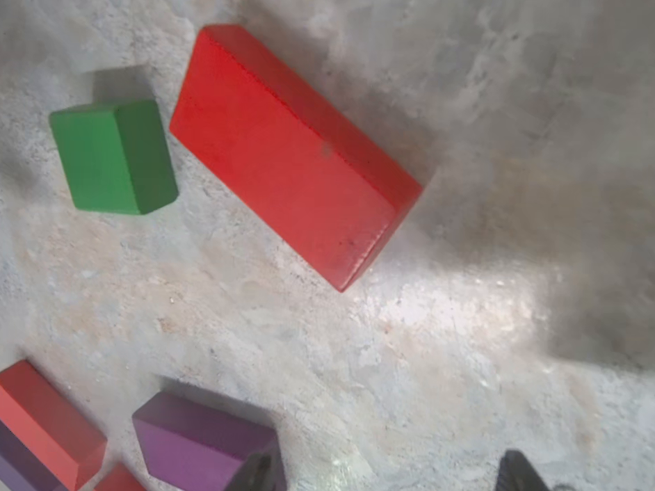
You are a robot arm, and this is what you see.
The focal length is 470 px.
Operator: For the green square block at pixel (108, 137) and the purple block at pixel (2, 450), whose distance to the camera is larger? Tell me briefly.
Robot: The more distant is the purple block.
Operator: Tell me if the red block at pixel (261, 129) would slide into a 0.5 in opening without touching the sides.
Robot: No.
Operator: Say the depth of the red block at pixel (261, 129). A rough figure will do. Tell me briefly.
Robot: Maybe 4 in.
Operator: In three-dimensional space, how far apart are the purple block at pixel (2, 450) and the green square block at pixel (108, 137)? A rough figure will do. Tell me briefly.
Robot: That's roughly 9 in.
